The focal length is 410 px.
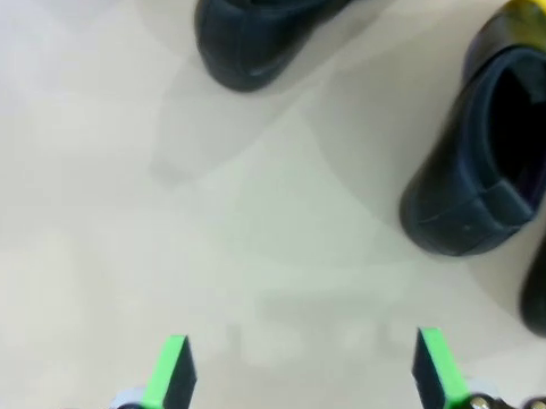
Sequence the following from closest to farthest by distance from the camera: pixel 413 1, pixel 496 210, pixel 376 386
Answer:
pixel 496 210 → pixel 376 386 → pixel 413 1

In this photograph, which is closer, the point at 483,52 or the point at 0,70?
the point at 483,52

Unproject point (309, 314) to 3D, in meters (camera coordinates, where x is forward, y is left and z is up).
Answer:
(0.266, -0.024, -0.073)

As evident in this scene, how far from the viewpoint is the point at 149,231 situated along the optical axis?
0.883 feet

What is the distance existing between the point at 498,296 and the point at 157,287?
249 mm

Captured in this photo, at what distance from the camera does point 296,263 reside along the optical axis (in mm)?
272

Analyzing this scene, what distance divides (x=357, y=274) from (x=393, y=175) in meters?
0.08

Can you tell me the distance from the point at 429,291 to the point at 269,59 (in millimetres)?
193

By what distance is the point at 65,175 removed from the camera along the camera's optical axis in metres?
0.27

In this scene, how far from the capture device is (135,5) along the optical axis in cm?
30.1

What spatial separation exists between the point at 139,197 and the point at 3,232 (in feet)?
0.36

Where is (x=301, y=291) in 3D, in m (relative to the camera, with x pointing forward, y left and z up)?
(0.268, -0.018, -0.058)

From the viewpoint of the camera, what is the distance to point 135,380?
249 mm

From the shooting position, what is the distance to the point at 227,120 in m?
0.29

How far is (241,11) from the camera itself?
8.39 inches

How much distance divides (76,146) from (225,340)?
0.17 meters

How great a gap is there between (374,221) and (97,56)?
245mm

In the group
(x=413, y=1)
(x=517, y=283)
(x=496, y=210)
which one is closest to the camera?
(x=496, y=210)

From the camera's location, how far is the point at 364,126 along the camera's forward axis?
29.4 centimetres

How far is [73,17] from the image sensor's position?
0.973 ft

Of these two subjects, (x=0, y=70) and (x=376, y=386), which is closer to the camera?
(x=376, y=386)

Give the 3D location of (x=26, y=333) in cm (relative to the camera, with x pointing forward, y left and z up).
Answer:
(24.9, 17.7, -8.9)
